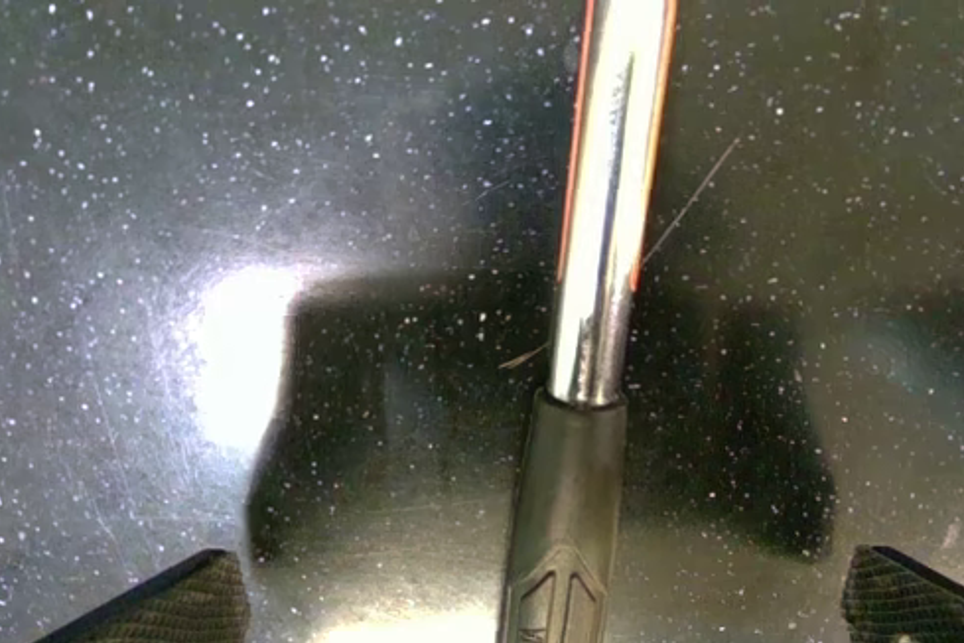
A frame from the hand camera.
**Question:** Should the gripper go up or down in the frame to approach the chrome shaft at [610, 178]?
**Answer:** up

**Question:** Which way does the chrome shaft at [610, 178] have to go in the picture to reach the black grip at [554, 553]? Up or down?
**Answer:** down

